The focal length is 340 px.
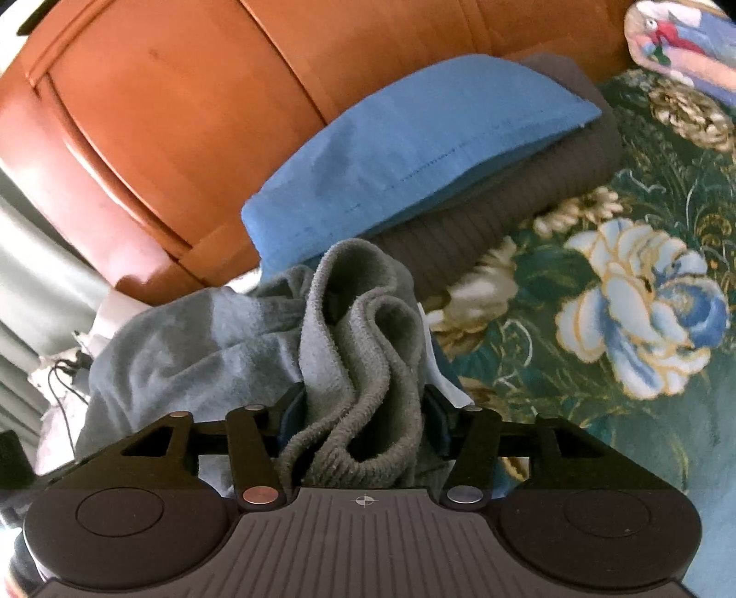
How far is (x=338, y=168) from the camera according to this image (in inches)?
12.67

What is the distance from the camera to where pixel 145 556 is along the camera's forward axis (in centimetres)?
3.6

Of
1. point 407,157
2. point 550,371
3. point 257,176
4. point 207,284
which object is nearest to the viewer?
point 550,371

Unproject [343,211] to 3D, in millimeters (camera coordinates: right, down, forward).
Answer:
(-19, -94, 299)

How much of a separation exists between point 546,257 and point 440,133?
16.4 cm

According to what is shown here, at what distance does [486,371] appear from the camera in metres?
0.288

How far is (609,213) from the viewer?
0.994ft

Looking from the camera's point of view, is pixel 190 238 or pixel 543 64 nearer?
pixel 543 64

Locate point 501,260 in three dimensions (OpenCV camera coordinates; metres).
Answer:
(0.143, -0.059, 0.340)

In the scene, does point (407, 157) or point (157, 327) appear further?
point (407, 157)

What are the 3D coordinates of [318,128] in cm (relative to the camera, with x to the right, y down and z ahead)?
(-6.0, -24.4, 39.7)

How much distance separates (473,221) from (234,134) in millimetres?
305

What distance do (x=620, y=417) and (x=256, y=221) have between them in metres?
0.375

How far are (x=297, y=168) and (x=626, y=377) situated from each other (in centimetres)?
38.6

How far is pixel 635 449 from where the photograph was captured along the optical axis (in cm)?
18.9

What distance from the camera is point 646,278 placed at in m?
0.251

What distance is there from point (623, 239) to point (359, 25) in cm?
39.8

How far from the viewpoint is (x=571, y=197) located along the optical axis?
32.9cm

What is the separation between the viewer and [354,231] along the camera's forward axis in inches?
11.53

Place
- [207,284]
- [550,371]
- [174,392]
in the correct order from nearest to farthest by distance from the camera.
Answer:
[174,392], [550,371], [207,284]

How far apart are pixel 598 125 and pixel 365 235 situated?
0.300 m

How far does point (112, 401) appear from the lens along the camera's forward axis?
15.8 centimetres

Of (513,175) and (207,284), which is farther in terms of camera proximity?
(207,284)
